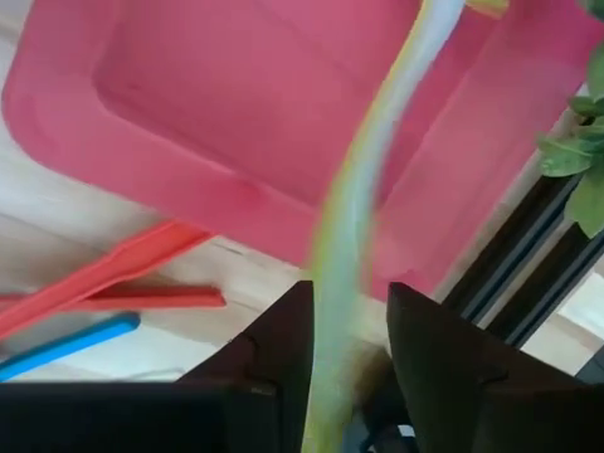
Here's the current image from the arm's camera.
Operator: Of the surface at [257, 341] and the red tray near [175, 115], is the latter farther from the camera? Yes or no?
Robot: yes
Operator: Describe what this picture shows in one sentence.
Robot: A dark gripper is over a light wood-look surface with a pinkish-red tray, a long blurry pale yellow-and-white object, red and blue stick-like items, dark bars and some green leaves.
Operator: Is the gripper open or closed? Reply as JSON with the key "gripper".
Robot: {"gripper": "open"}
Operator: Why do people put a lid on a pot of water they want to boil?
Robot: To trap heat so it boils faster
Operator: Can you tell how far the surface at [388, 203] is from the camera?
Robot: about 252 mm
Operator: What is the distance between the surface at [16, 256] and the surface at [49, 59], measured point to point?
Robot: about 102 mm
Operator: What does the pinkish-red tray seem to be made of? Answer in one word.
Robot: Plastic
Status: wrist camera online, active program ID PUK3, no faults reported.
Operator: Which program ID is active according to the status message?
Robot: PUK3
